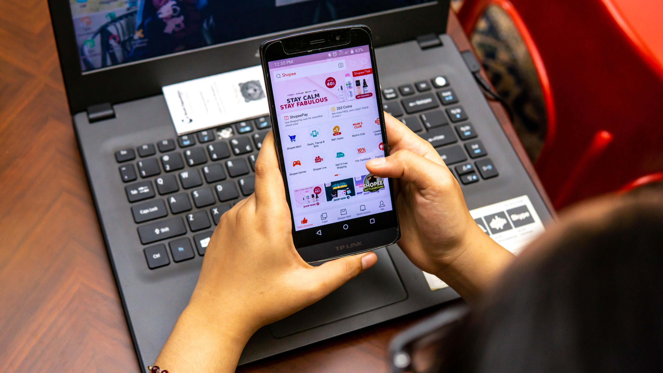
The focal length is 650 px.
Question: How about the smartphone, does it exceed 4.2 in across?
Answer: No.

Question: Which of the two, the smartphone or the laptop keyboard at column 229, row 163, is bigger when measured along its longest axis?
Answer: laptop keyboard

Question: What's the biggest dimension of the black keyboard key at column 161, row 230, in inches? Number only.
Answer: 1.3

